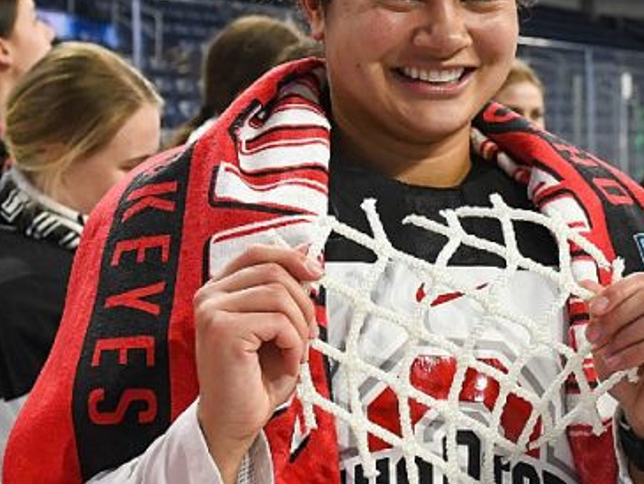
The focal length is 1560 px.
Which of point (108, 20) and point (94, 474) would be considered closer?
point (94, 474)

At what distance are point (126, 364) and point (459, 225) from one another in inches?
12.7

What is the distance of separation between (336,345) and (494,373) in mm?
136

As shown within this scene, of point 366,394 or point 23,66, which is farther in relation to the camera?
point 23,66

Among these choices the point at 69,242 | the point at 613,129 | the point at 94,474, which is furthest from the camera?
the point at 613,129

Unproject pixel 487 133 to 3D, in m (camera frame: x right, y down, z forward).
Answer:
(0.16, -0.10, 1.48)

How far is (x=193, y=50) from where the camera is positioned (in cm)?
1016

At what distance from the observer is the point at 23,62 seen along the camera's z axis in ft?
11.0

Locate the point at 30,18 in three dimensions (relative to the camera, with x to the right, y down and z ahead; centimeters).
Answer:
(-63, -48, 340)

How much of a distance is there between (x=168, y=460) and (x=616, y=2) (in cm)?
1982

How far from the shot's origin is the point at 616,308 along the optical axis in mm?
1185

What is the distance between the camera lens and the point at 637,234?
1.38 metres

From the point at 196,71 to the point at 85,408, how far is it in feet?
29.0

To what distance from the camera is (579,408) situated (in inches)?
49.9

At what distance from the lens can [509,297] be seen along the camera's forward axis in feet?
4.39

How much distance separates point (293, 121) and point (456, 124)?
0.14 meters

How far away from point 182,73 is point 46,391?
861 cm

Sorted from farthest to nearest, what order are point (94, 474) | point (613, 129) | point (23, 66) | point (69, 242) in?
point (613, 129)
point (23, 66)
point (69, 242)
point (94, 474)

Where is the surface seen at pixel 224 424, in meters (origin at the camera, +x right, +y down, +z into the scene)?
(-0.07, 0.13, 1.13)

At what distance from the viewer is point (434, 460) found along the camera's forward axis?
1.25m

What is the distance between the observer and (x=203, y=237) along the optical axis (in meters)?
1.29

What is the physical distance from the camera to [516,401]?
131 centimetres

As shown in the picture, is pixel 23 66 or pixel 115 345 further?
pixel 23 66
